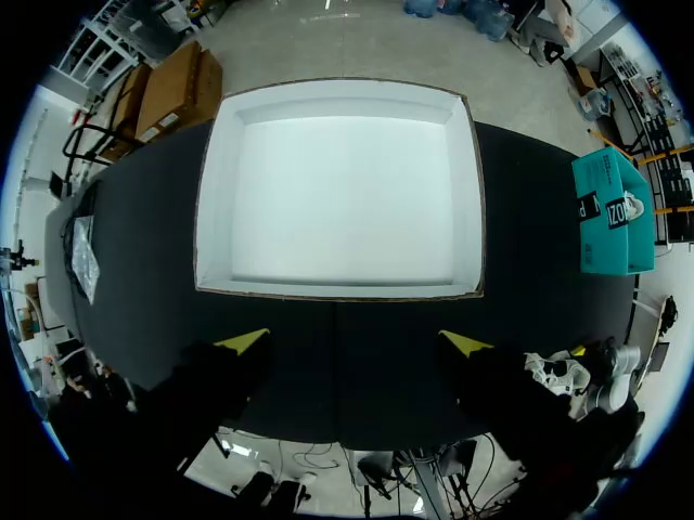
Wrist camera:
- Tell me the distance from the camera to pixel (428, 439). (in inches) Tell me briefly.
- Along the camera's viewing axis, pixel (428, 439) is 14.2 inches out.
- Camera-to-open white shoebox seen at (337, 195) range, in inches? Answer in a sentence.
- Along the camera's viewing axis, the open white shoebox seen at (337, 195) is 13.7 inches out.
- How far does pixel (462, 333) lie from the point of view of this shot, in inches? Tell me briefly.
- In camera coordinates, pixel (462, 333) has a depth of 13.9 inches.
- farther from camera: pixel (521, 161) or pixel (333, 98)? Answer in a sentence.
- Of the pair pixel (521, 161) and pixel (333, 98), the one farther out is pixel (521, 161).
- From this vantage point, how far off is pixel (322, 191), in inches? Tell me briefly.
- In camera coordinates, pixel (322, 191) has a depth of 13.7 inches.
- From this vantage point, how far off is pixel (246, 274), in inches? Tell me briefly.
- Measured from the camera, pixel (246, 274) is 13.8 inches away.
